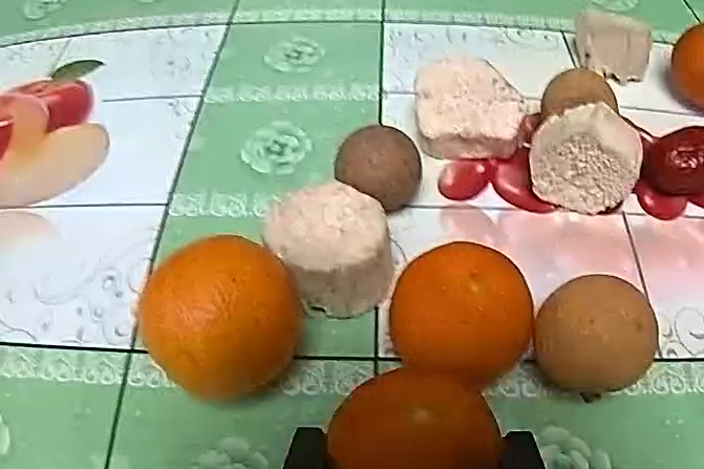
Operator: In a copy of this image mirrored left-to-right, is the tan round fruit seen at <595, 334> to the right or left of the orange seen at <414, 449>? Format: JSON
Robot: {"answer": "left"}
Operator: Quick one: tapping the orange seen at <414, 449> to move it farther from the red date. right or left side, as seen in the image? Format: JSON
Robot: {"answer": "right"}
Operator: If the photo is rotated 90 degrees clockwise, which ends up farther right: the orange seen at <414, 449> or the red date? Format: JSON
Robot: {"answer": "the red date"}
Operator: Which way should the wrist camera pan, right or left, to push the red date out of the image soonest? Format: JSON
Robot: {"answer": "left"}
